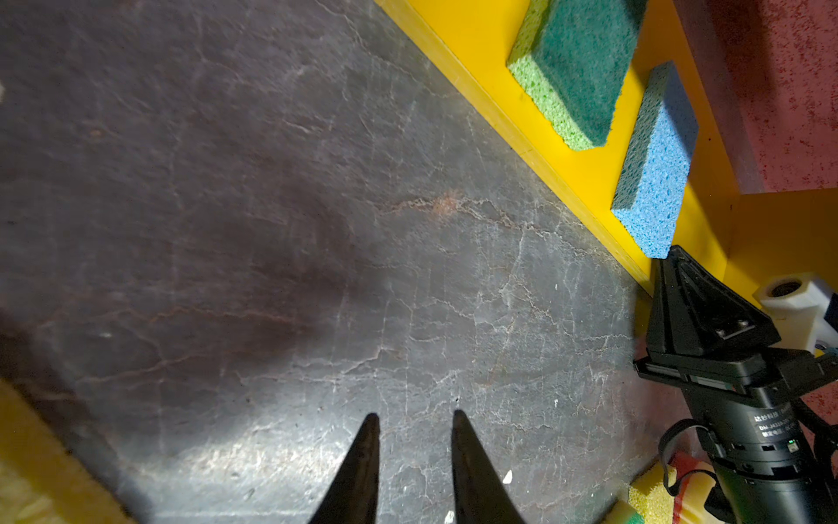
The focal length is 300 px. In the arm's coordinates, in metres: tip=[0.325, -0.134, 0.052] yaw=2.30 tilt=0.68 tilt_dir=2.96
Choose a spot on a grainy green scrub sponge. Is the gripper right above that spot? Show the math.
Grainy green scrub sponge: at (574, 46)
Where the gripper would land: (360, 377)
Error right in the picture ≈ 0.101 m
Error up in the picture ≈ 0.146 m
Picture right, in the arm's axes = (cos(yaw), sin(yaw)) = (cos(2.30), sin(2.30)) = (-0.666, 0.746)
Picture up, in the arm's axes = (-sin(yaw), cos(yaw)) = (-0.746, -0.666)
Move = error right · picture right + error up · picture up = 0.101 · (-0.666, 0.746) + 0.146 · (-0.746, -0.666) = (-0.176, -0.022) m
Target = tip + move = (0.325, -0.134) + (-0.176, -0.022) = (0.149, -0.156) m
Length of the move = √((-0.176)² + (-0.022)²) = 0.177 m
Lined up (within 0.02 m)? 0.177 ≥ 0.02, so no
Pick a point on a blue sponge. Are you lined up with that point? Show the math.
Blue sponge: at (661, 146)
Where the gripper would land: (360, 377)
Error right in the picture ≈ 0.228 m
Error up in the picture ≈ 0.120 m
Picture right, in the arm's axes = (cos(yaw), sin(yaw)) = (cos(2.30), sin(2.30)) = (-0.666, 0.746)
Picture up, in the arm's axes = (-sin(yaw), cos(yaw)) = (-0.746, -0.666)
Move = error right · picture right + error up · picture up = 0.228 · (-0.666, 0.746) + 0.120 · (-0.746, -0.666) = (-0.241, 0.090) m
Target = tip + move = (0.325, -0.134) + (-0.241, 0.090) = (0.084, -0.044) m
Length of the move = √((-0.241)² + 0.090²) = 0.257 m
Lined up (within 0.02 m)? 0.257 ≥ 0.02, so no
